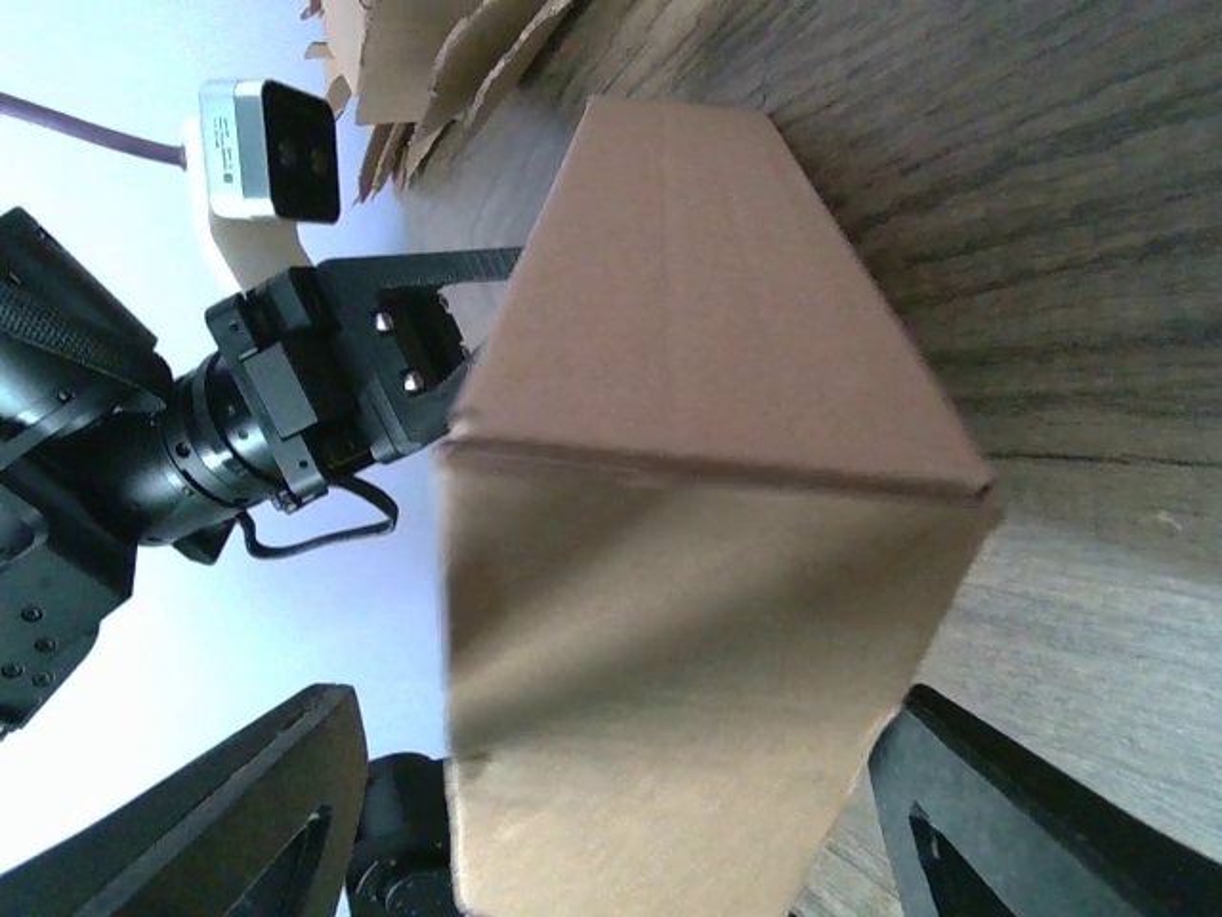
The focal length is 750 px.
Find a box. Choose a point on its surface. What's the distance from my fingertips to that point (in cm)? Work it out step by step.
Where the fingertips would meet: at (619, 727), depth ≈ 9.5 cm
Box: at (718, 514), depth ≈ 6.6 cm
Forward = object depth − fingertip depth = 6.6 − 9.5 = -2.9 cm
Right of the fingertips ≈ 0.8 cm
Down from the fingertips ≈ -2.9 cm
Straight-line distance = √(forward² + right² + down²) = √((-2.9)² + 0.8² + (-2.9)²) = 4.2 cm
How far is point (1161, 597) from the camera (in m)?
0.138
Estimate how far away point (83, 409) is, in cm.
25.2
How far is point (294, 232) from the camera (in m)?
0.273
